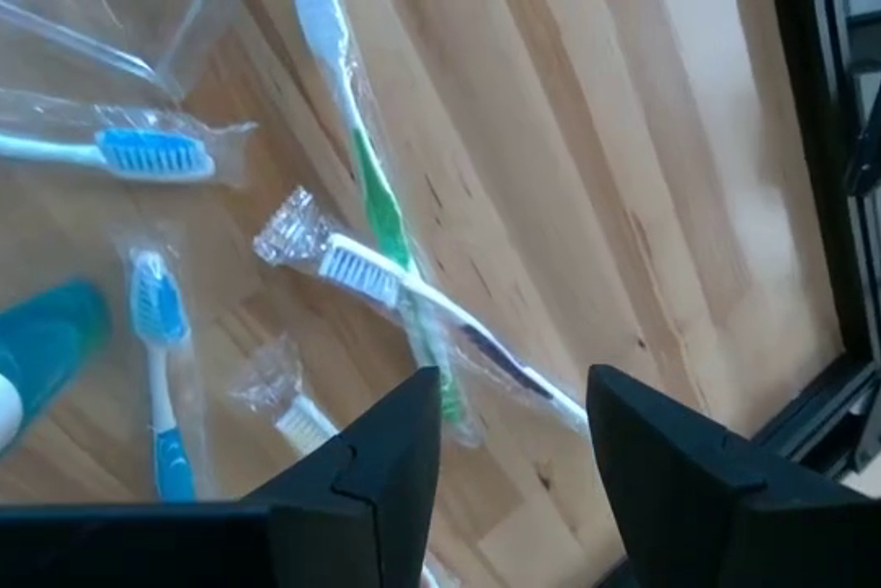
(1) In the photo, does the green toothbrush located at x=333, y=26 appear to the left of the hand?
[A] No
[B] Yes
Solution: [B] Yes
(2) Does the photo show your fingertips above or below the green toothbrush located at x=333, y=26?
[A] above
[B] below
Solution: [B] below
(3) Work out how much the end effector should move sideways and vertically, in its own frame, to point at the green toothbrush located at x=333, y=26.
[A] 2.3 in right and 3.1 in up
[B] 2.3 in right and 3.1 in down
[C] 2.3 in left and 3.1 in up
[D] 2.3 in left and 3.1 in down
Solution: [C] 2.3 in left and 3.1 in up
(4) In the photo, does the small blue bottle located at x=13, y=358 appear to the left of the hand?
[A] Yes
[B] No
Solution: [A] Yes
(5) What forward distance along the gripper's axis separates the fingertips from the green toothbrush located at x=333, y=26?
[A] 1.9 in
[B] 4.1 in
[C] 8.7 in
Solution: [B] 4.1 in
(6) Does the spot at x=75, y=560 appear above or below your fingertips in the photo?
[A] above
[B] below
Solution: [B] below
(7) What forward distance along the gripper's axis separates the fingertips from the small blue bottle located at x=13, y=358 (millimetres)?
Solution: 7 mm
